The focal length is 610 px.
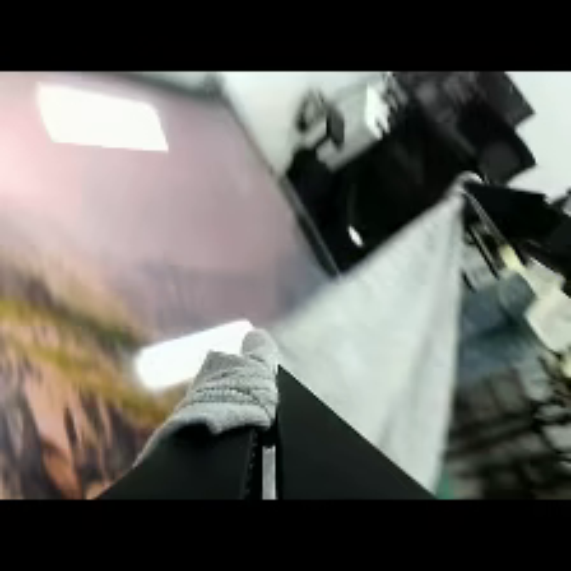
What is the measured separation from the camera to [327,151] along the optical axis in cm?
238.6

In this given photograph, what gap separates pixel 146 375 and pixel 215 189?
47.1 cm

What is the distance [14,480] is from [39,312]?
0.677 feet

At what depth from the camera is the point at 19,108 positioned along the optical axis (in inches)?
34.48

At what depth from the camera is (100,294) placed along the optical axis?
802mm

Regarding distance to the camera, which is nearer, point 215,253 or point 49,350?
point 49,350

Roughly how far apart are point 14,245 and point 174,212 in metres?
0.33

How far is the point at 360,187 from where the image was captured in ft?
7.10

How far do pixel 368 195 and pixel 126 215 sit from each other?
4.499ft

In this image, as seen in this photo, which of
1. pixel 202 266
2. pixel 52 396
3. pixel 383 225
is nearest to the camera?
pixel 52 396

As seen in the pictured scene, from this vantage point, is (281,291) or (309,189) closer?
(281,291)

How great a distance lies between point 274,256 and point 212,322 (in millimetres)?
284

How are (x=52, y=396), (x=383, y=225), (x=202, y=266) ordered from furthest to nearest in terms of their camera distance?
(x=383, y=225)
(x=202, y=266)
(x=52, y=396)

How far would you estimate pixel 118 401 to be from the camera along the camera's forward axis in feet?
2.41

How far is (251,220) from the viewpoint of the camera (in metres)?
1.19

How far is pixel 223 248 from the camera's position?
1066mm

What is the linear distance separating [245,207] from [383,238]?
0.98 meters

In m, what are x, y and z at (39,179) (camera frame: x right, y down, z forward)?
(-0.307, -0.157, 0.828)

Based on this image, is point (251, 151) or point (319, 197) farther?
point (319, 197)

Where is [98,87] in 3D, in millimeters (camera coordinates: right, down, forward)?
(-287, -355, 1045)

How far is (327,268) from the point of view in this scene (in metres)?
1.33

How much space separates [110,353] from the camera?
0.76 metres

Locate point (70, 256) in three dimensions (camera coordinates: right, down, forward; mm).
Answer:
(-255, -51, 795)
